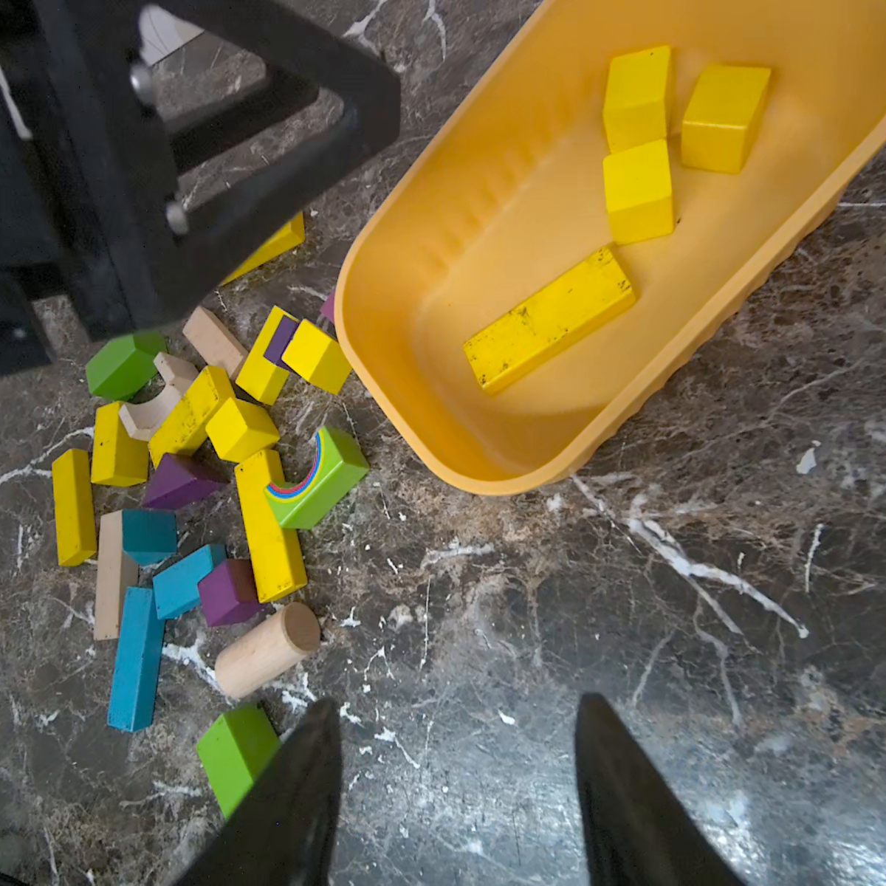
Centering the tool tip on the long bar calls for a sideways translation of 5in left.
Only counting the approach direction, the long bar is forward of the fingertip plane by 8in.
